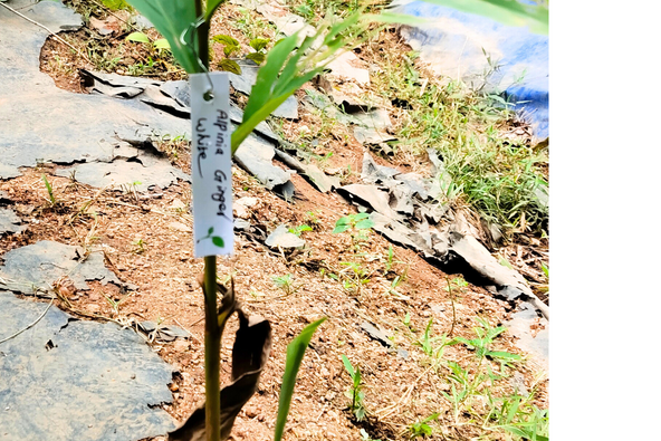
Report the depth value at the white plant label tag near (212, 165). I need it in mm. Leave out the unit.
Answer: 648
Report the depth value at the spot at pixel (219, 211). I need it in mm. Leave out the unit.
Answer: 649
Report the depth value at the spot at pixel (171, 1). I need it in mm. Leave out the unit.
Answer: 634
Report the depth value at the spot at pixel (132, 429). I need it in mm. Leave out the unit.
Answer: 934
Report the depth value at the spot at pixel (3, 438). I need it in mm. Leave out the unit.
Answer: 920
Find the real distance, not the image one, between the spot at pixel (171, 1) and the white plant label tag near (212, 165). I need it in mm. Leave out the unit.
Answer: 97
